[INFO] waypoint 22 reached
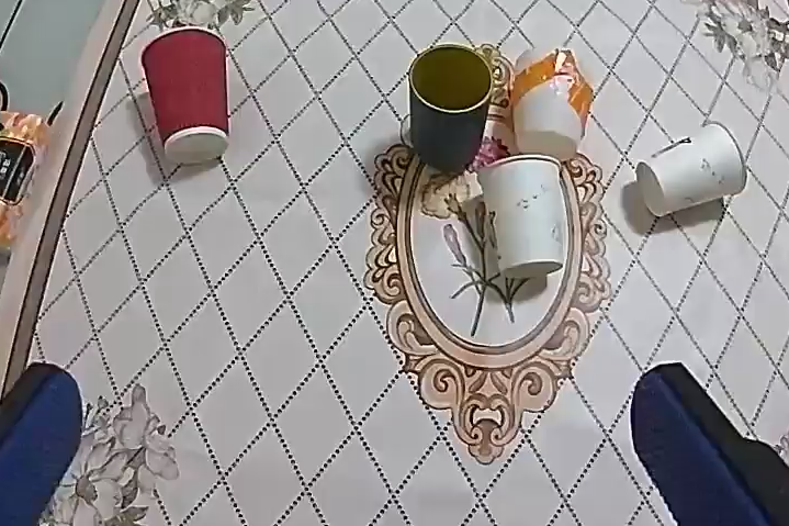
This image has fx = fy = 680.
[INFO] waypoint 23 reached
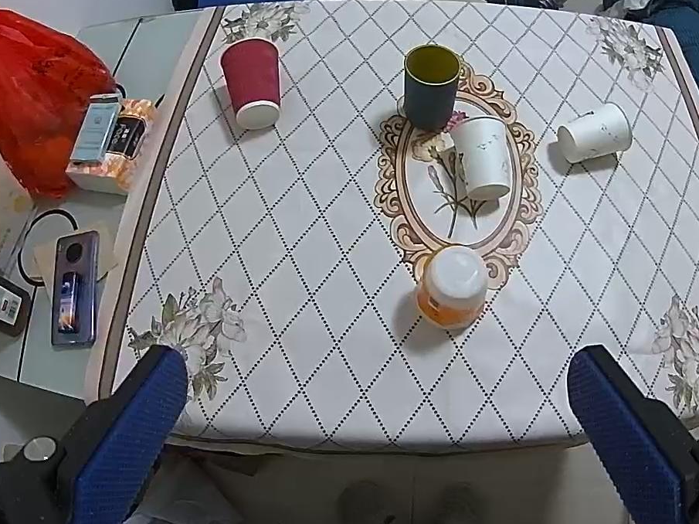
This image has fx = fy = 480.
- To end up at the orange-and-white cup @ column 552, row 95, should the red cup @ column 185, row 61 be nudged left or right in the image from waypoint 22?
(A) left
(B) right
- (B)
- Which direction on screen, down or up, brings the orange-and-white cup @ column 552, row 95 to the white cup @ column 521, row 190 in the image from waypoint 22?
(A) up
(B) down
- (B)
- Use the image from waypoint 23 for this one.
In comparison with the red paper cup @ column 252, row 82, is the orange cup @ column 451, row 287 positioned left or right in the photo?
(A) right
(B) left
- (A)
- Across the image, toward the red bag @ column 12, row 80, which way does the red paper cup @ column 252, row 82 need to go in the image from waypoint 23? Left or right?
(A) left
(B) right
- (A)
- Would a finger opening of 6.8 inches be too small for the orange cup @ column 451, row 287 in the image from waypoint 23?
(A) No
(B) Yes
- (A)
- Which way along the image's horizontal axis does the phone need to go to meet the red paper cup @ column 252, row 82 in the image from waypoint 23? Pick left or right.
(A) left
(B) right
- (B)
